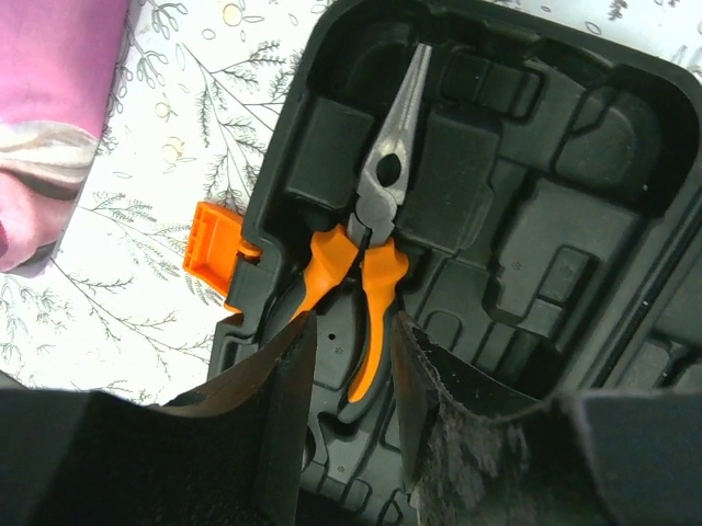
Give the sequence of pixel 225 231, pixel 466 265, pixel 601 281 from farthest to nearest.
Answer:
1. pixel 225 231
2. pixel 466 265
3. pixel 601 281

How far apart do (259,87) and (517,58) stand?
108mm

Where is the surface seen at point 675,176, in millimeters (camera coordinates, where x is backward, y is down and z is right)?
(-148, -32, 112)

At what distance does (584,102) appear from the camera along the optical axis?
0.539ft

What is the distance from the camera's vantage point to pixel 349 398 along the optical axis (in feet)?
0.65

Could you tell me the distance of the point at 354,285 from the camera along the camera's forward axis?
18.4 cm

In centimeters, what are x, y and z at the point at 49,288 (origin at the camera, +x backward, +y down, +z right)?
(-24.1, 1.2, -17.3)

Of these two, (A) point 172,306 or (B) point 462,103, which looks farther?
(A) point 172,306

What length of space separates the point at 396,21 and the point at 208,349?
18.2 centimetres

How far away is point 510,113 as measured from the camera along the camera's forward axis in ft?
0.56

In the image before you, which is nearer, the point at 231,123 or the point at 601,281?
the point at 601,281

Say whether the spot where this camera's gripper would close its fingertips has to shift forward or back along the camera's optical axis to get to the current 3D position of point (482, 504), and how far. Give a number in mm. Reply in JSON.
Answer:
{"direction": "back", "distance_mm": 97}

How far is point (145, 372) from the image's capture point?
24.5 cm

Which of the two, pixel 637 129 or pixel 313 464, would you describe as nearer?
pixel 637 129

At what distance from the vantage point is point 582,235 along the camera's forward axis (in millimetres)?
158

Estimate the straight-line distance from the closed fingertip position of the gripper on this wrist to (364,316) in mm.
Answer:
42

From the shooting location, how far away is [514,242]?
163mm

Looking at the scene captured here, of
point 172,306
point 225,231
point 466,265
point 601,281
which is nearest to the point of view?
point 601,281

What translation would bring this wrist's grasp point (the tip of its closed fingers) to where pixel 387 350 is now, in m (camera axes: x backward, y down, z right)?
(-0.040, 0.018, 0.015)

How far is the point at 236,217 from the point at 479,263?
0.11 m

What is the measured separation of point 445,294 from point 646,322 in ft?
0.25

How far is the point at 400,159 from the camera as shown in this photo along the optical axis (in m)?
0.16

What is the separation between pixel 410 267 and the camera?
7.32 inches

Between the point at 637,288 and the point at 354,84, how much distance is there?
13.5cm

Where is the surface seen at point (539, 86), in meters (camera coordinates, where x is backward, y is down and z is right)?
(-0.165, -0.071, 0.072)

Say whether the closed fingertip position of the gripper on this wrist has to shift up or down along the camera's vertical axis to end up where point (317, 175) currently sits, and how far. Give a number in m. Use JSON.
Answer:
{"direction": "up", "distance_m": 0.055}

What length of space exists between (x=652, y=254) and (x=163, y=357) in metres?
0.24
